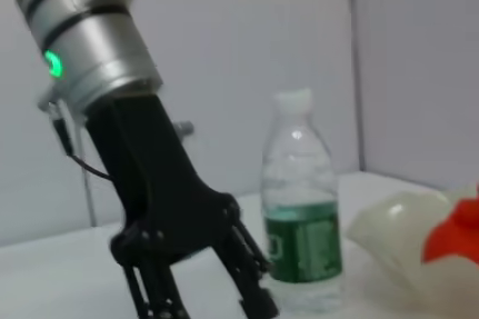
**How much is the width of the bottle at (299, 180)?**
5.6 cm.

